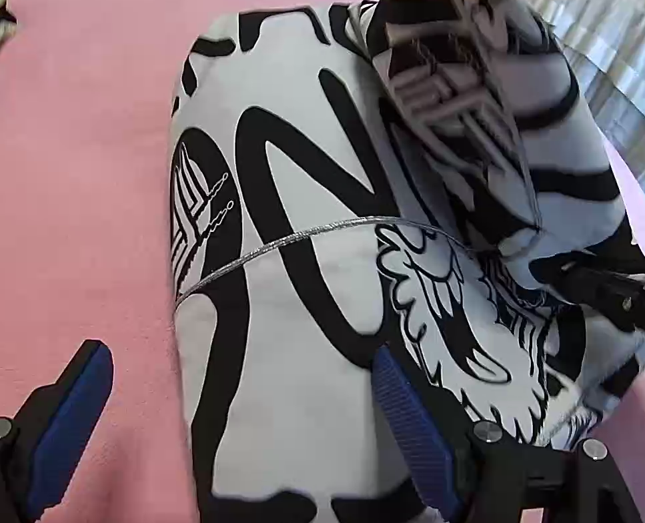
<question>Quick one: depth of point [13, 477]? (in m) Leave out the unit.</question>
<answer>0.052</answer>
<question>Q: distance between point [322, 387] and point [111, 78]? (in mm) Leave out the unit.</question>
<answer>323</answer>
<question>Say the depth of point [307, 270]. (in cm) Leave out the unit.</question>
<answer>14.5</answer>
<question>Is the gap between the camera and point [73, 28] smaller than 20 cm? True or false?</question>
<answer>False.</answer>
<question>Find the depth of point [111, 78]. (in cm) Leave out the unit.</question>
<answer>30.0</answer>
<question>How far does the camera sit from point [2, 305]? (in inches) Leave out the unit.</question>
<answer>6.9</answer>
